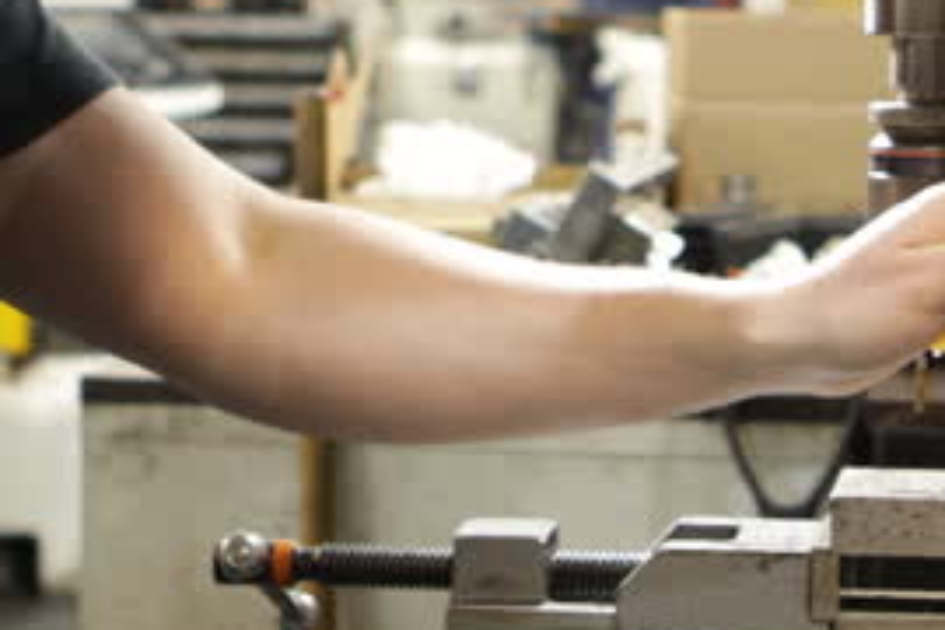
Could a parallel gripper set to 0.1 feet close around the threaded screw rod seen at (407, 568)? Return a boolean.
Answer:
true
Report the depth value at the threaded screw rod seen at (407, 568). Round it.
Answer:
6 feet
